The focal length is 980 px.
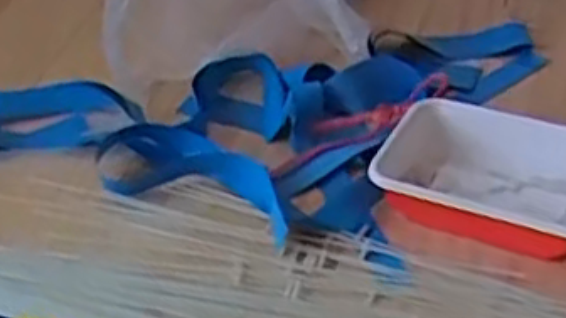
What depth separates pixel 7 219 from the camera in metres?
0.766

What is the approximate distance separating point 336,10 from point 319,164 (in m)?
0.161

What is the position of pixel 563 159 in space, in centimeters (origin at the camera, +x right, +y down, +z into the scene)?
(21.4, 0.0, 75.3)

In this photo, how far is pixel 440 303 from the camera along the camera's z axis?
0.662 metres

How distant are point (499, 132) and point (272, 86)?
224 mm

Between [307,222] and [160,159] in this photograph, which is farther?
[160,159]

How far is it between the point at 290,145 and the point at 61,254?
0.698ft

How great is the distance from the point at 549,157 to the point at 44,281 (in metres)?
0.391

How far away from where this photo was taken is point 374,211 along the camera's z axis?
29.06 inches

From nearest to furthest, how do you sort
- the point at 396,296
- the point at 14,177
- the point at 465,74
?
the point at 396,296 < the point at 14,177 < the point at 465,74

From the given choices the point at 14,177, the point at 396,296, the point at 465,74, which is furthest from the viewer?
the point at 465,74

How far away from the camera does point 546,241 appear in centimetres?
68.3

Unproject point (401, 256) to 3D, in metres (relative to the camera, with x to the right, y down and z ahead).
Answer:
(0.085, 0.070, 0.708)

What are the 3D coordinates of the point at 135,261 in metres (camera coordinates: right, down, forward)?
(-0.109, 0.076, 0.722)

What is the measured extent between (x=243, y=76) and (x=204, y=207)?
184 mm

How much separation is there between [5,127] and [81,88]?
7.4cm

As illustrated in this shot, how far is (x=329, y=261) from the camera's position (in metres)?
0.703

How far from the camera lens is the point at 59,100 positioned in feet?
2.872

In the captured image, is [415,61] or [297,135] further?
[415,61]

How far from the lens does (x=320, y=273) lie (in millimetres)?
696

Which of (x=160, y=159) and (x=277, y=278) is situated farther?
(x=160, y=159)

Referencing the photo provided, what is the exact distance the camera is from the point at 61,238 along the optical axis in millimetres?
748

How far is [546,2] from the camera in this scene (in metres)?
0.930
